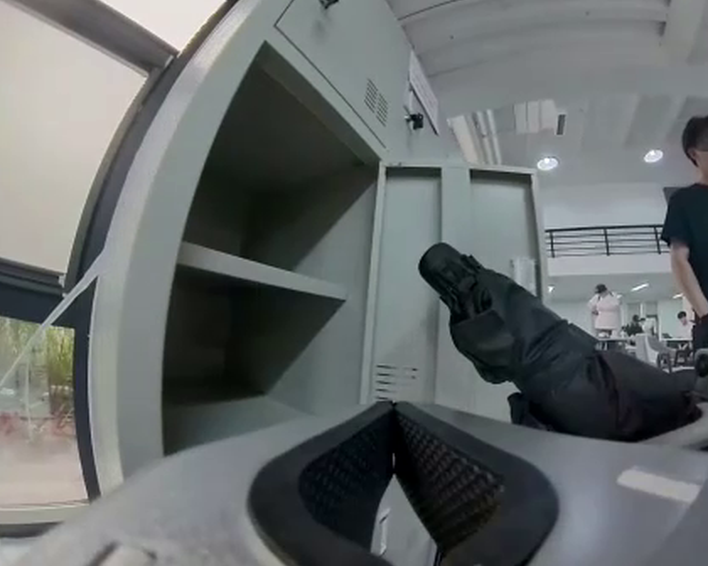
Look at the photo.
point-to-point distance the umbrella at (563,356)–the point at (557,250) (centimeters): 629.9
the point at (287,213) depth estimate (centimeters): 54.1
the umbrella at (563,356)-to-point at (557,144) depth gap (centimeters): 350.7
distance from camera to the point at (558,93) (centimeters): 106.4
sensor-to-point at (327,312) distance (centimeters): 42.1
